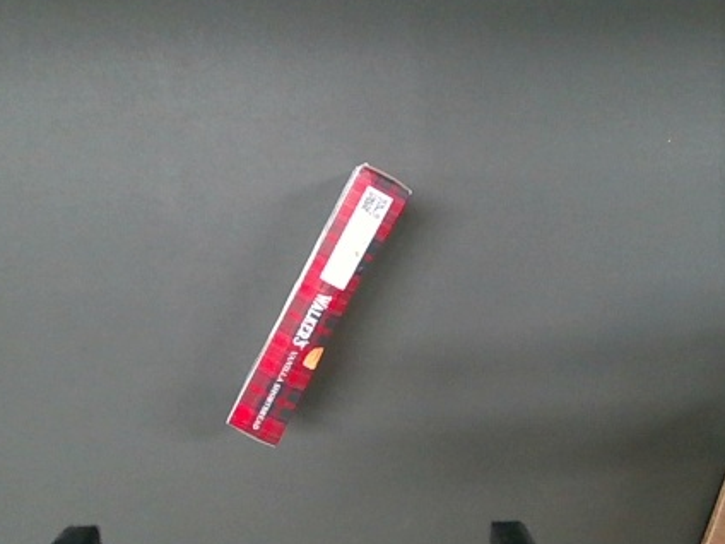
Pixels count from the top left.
Give the pixel coordinates of the red box. Not visible? Then just say None.
(320, 307)
